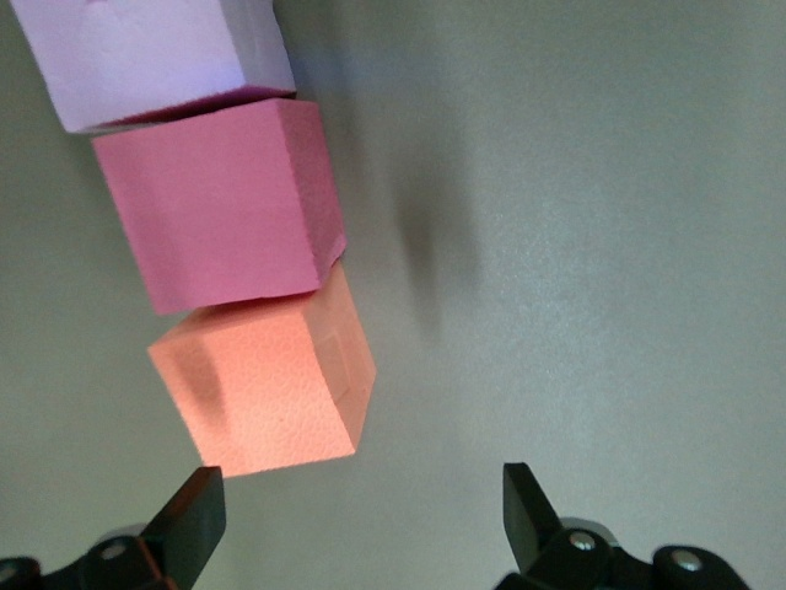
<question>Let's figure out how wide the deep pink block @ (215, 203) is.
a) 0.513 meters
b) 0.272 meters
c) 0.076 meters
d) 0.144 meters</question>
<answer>c) 0.076 meters</answer>
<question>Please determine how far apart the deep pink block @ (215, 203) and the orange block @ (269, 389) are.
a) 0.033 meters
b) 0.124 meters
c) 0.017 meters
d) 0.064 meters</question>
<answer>d) 0.064 meters</answer>
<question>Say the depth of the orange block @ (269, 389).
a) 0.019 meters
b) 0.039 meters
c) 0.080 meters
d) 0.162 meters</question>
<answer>d) 0.162 meters</answer>
